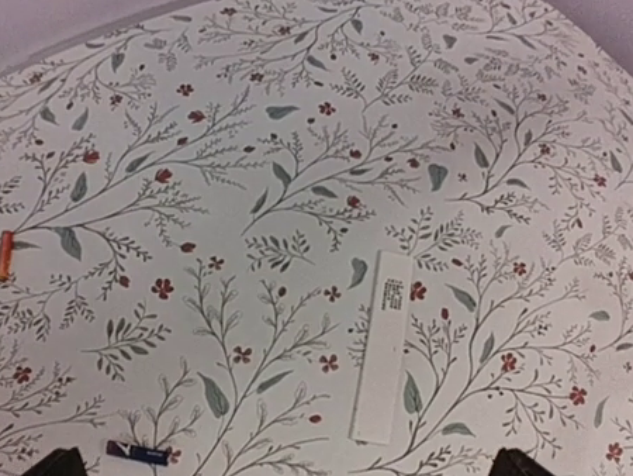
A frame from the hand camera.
Weighing the dark battery seen at 138,452 against point 303,89 for camera distance, the nearer is the dark battery seen at 138,452.
Weighing point 460,328 against point 255,428 for camera distance, the nearer is point 255,428.
Weighing point 304,403 against point 532,252 for camera distance, the nearer is point 304,403.
